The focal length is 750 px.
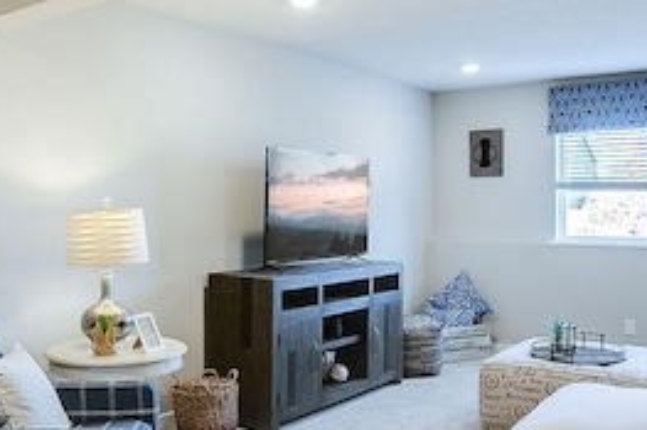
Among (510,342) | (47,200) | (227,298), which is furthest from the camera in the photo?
(510,342)

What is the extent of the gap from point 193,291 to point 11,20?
1844mm

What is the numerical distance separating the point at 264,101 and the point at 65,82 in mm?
1559

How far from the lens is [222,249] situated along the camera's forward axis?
4527 mm

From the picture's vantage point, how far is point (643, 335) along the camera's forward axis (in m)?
5.89

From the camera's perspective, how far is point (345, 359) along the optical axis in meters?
5.06

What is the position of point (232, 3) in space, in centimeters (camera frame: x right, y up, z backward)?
(-49, 112, -391)

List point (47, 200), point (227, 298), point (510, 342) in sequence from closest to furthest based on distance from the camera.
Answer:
point (47, 200), point (227, 298), point (510, 342)

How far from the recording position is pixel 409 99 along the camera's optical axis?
6.55 metres

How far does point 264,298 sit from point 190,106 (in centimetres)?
120

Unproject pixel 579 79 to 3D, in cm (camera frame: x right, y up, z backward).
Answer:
(203, 109, -618)

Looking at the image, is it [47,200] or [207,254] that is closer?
[47,200]

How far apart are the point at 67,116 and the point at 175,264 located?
1.07m

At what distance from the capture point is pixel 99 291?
3.71 metres

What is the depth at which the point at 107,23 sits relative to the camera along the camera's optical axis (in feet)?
12.5

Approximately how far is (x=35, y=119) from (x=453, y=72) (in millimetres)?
3485

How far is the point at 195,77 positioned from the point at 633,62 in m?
3.21

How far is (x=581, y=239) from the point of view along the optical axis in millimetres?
6315

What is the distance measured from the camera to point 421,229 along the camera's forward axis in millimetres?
6796

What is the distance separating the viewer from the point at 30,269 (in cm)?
342

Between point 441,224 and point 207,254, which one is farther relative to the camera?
point 441,224

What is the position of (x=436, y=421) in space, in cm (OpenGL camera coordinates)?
(64, -120, -442)

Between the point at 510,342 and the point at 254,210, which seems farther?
the point at 510,342
